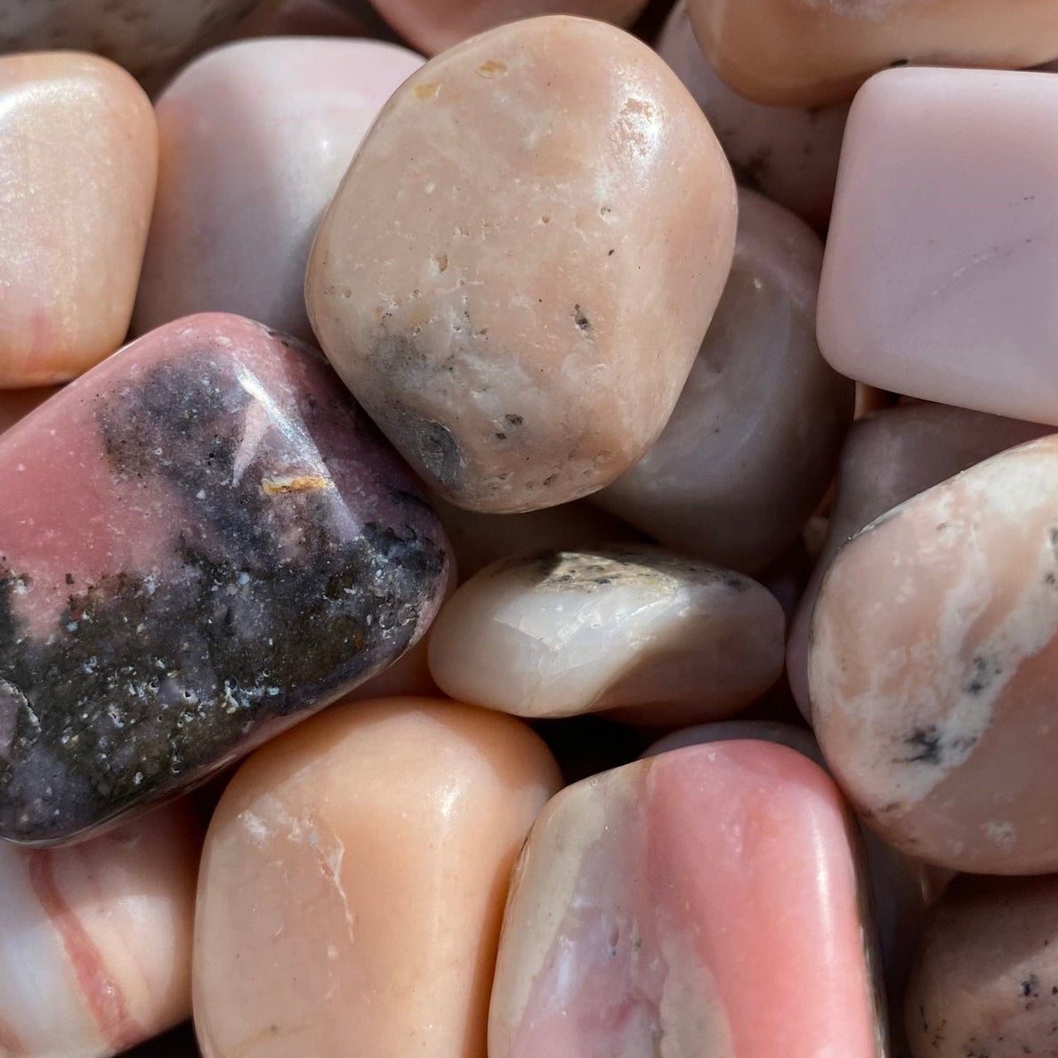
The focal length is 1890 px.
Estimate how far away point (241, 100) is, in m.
0.104
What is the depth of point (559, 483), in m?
0.092
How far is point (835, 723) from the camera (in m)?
0.088
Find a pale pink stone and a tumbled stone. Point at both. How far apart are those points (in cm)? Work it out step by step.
Pale pink stone: pixel (257, 173), depth ~ 10.3 cm
Tumbled stone: pixel (528, 261), depth ~ 8.9 cm
Offset across the image ~ 1.7 cm
Depth offset = 10.3 - 8.9 = 1.4 cm
Distance = sqrt(offset across the image**2 + depth offset**2) = sqrt(1.7**2 + 1.4**2) = 2.2 cm
